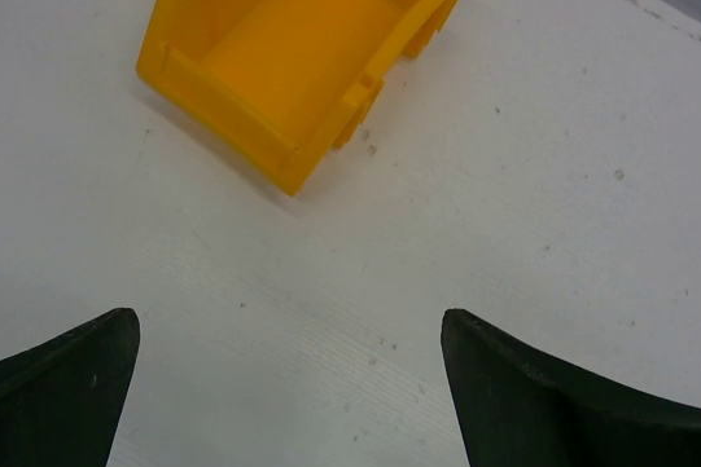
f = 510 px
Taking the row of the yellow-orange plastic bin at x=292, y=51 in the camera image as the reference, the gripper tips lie below it.
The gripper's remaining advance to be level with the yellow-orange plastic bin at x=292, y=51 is 251 millimeters.
